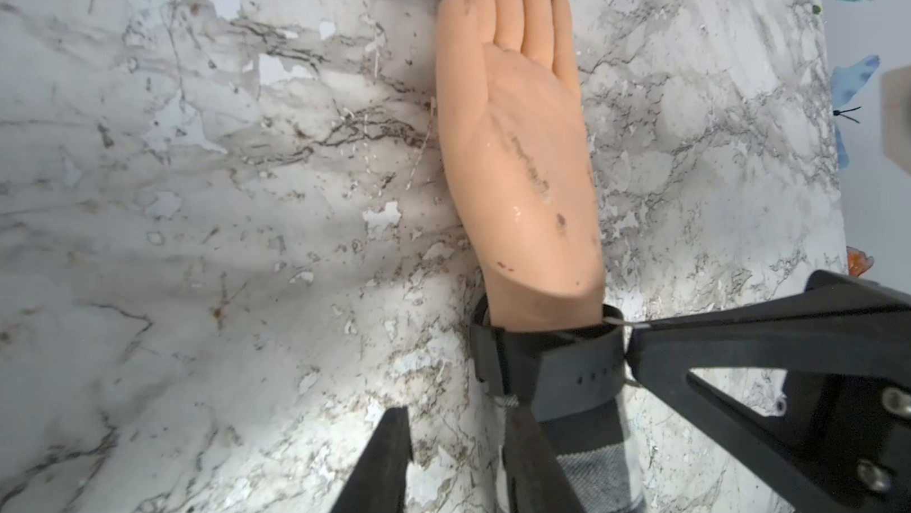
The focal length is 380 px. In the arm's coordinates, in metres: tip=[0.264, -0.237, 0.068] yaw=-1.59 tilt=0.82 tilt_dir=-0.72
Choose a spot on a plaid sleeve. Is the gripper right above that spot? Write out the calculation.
Plaid sleeve: at (593, 444)
Where the gripper would land: (370, 370)
Offset right in the image ≈ 0.063 m
Offset up in the image ≈ -0.022 m
Image right, in the arm's axes = (cos(yaw), sin(yaw)) = (cos(-1.59), sin(-1.59)) = (-0.019, -1.000)
Image up, in the arm's axes = (-sin(yaw), cos(yaw)) = (1.000, -0.019)
Move = offset right × image right + offset up × image up = 0.063 × (-0.019, -1.000) + (-0.022) × (1.000, -0.019) = (-0.023, -0.063) m
Goal = tip + move = (0.264, -0.237) + (-0.023, -0.063) = (0.241, -0.300) m
Distance to move = √((-0.023)² + (-0.063)²) = 0.067 m
Lined up (within 0.02 m)? 0.067 ≥ 0.02, so no
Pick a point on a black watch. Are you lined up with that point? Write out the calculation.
Black watch: at (545, 380)
Where the gripper would land: (370, 370)
Offset right in the image ≈ 0.041 m
Offset up in the image ≈ 0.002 m
Image right, in the arm's axes = (cos(yaw), sin(yaw)) = (cos(-1.59), sin(-1.59)) = (-0.019, -1.000)
Image up, in the arm's axes = (-sin(yaw), cos(yaw)) = (1.000, -0.019)
Move = offset right × image right + offset up × image up = 0.041 × (-0.019, -1.000) + 0.002 × (1.000, -0.019) = (0.001, -0.041) m
Goal = tip + move = (0.264, -0.237) + (0.001, -0.041) = (0.265, -0.278) m
Distance to move = √(0.001² + (-0.041)²) = 0.041 m
Lined up (within 0.02 m)? 0.041 ≥ 0.02, so no
